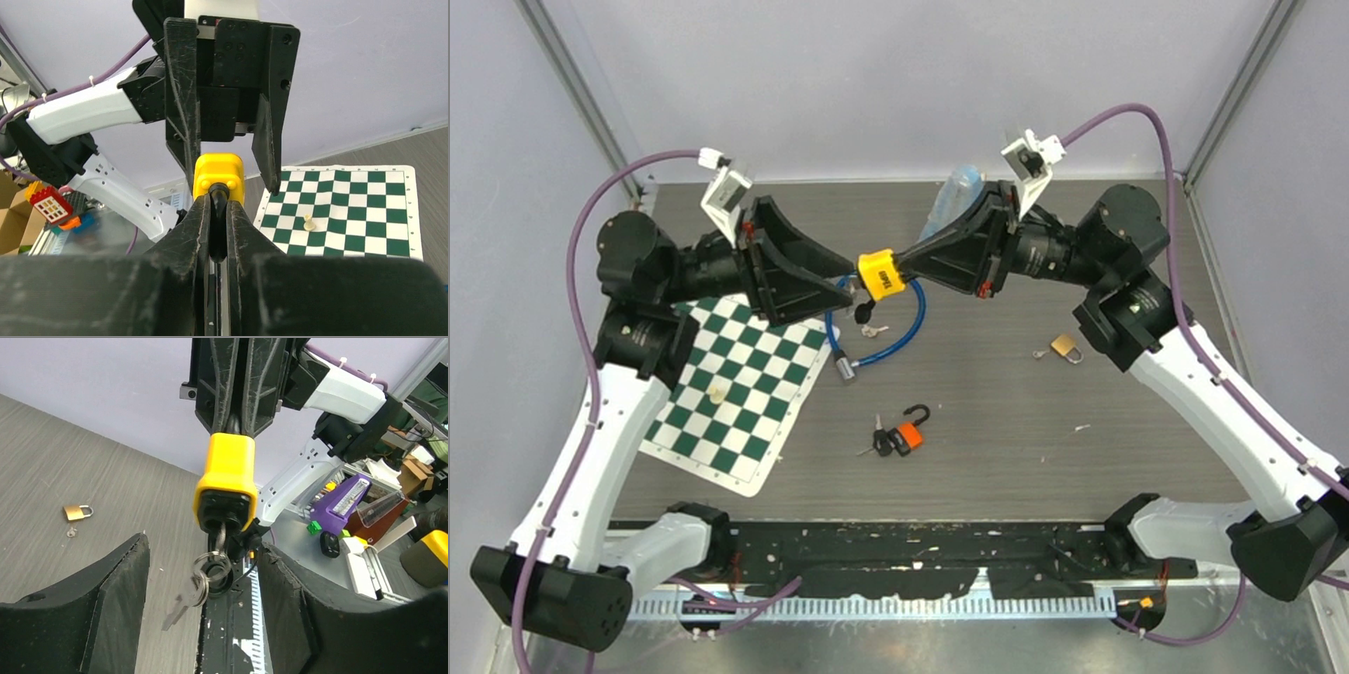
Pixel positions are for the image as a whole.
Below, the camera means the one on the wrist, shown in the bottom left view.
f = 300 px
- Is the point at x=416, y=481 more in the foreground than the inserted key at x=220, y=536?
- No.
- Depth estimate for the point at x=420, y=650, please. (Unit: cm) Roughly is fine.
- The point at x=420, y=650 sits about 4 centimetres away.
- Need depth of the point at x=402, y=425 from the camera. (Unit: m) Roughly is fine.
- Approximately 0.94 metres.
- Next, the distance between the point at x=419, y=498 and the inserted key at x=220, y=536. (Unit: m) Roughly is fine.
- My estimate is 4.26 metres.
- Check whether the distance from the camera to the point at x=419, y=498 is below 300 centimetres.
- No.
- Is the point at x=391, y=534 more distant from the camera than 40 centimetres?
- Yes.
